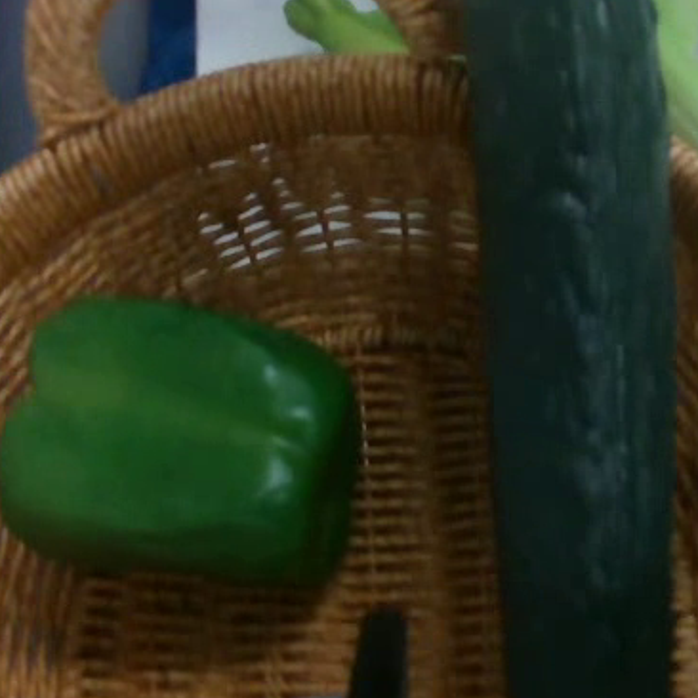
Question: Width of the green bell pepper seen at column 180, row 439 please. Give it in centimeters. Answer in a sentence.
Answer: The span of the green bell pepper seen at column 180, row 439 from edge to edge is 8.4 cm.

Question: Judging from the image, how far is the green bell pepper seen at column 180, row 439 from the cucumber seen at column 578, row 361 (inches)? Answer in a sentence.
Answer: The distance separating the green bell pepper seen at column 180, row 439 and the cucumber seen at column 578, row 361 is roughly 3.8 in.

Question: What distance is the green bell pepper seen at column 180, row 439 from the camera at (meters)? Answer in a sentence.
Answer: The green bell pepper seen at column 180, row 439 appears at a camera distance of 0.266 m.

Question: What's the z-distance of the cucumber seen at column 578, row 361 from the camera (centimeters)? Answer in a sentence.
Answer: Measured from the camera, the cucumber seen at column 578, row 361 is 23.1 cm away.

